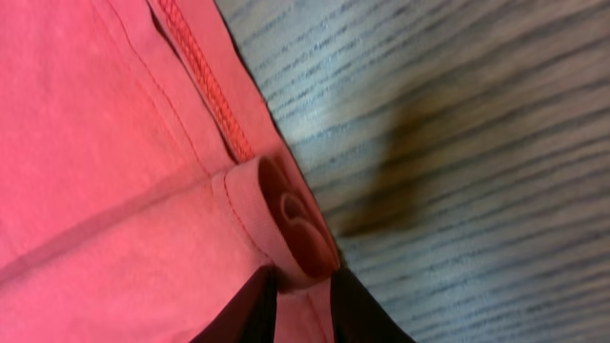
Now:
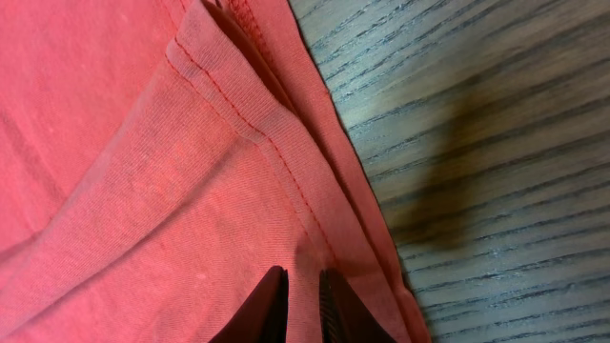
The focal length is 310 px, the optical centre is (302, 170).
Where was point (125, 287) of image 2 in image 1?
[65, 311]
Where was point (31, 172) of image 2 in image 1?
out of view
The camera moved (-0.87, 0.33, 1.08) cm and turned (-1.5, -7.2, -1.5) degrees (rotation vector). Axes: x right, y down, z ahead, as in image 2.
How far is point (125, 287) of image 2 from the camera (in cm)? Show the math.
Same point in image 1: (65, 311)
Lens distortion: small
Corrected for the turn = (65, 311) rotated by (1.5, 7.2, 1.5) degrees = (121, 285)
Shift in x = 121 − 125 = -4 px, too small to triangulate
Estimated depth ≈ 14.7 cm
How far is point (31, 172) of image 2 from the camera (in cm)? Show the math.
Same point in image 1: out of view, so can't triangulate
Estimated depth ≈ 14.9 cm
